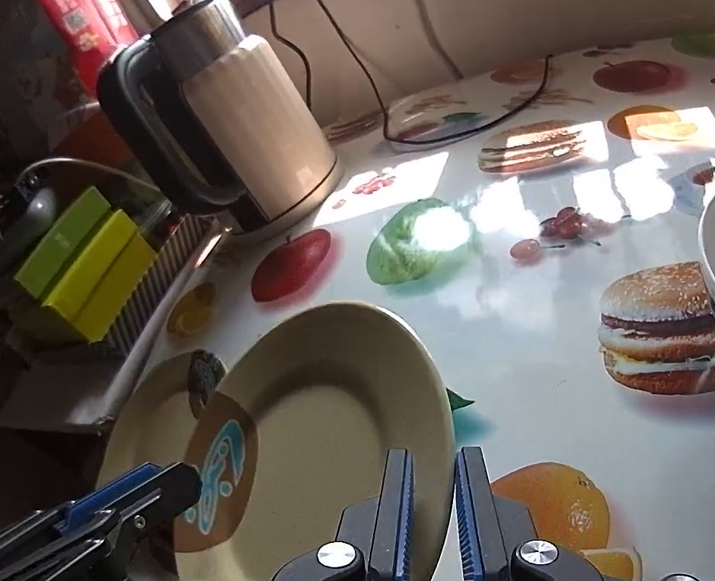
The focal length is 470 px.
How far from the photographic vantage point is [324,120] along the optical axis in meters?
0.65

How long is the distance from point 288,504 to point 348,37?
592 millimetres

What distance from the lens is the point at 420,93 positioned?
56.2 cm

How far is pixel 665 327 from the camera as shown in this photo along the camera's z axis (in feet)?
0.63

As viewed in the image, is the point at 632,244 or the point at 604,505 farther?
the point at 632,244

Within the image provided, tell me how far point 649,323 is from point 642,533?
10.7 cm

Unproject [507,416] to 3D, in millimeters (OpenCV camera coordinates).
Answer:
(70, 60, 208)

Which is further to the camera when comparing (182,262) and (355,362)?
(182,262)

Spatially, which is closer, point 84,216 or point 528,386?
point 528,386

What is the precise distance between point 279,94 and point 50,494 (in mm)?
1047

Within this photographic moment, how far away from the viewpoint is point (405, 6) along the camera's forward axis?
522mm

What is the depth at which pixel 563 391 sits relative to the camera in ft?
0.66

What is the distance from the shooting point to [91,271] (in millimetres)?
481

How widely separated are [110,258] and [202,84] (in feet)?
0.81

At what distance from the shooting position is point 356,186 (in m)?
0.45

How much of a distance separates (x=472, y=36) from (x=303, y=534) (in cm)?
58.2

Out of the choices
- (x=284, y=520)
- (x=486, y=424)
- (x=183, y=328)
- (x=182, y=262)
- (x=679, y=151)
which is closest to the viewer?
(x=284, y=520)

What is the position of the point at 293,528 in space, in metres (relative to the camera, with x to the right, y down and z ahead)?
(-0.025, 0.083, 0.150)

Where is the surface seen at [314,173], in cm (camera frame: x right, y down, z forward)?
(-4.4, -11.5, 45.0)

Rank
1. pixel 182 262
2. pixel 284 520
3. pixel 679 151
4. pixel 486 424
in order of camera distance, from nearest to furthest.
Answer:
1. pixel 284 520
2. pixel 486 424
3. pixel 679 151
4. pixel 182 262

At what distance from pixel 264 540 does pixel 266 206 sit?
338 millimetres

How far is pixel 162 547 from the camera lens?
0.26 meters

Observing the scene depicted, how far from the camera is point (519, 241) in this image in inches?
11.23
